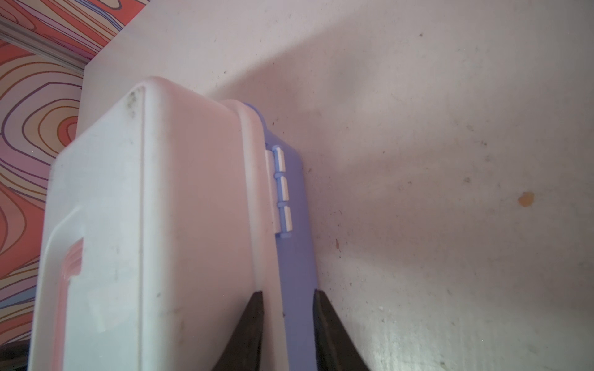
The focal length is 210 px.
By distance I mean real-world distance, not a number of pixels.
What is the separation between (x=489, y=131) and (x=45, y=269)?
293 millimetres

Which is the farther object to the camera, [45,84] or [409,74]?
[45,84]

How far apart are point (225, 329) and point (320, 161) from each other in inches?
5.25

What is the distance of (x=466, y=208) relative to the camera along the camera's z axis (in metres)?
0.126

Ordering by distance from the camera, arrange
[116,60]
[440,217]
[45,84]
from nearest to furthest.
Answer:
1. [440,217]
2. [116,60]
3. [45,84]

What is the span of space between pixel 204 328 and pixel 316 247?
0.112 m

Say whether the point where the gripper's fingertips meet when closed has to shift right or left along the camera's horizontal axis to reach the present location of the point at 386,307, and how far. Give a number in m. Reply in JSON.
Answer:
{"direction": "right", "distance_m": 0.070}

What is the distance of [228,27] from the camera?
26.8 centimetres

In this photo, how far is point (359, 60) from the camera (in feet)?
0.563

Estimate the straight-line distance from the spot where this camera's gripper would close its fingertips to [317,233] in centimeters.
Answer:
8.4

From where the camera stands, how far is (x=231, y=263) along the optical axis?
8.7 cm

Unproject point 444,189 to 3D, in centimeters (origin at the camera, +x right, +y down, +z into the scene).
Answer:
(10.2, 0.3, 13.3)

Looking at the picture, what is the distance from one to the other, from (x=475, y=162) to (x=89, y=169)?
223 millimetres

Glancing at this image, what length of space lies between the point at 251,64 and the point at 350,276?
0.227m

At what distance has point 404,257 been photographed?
14.0 cm

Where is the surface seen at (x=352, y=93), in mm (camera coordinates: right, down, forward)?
(55, -71, 172)

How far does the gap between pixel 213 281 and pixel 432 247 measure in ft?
0.434

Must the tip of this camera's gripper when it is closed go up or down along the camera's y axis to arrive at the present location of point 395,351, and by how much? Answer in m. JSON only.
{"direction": "down", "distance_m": 0.052}

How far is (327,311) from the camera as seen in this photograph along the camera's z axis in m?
0.078

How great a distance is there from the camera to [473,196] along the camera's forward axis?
12.6 cm

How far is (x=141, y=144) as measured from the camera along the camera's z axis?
83 millimetres

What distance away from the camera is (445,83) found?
0.458 ft

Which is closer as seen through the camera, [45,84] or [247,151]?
[247,151]

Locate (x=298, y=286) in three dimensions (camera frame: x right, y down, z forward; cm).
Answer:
(0.8, 5.9, 12.9)

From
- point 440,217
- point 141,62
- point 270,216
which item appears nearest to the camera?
point 270,216

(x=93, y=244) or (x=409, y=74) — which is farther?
(x=409, y=74)

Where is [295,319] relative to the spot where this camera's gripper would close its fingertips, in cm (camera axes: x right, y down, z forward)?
(0.7, 2.1, 2.4)
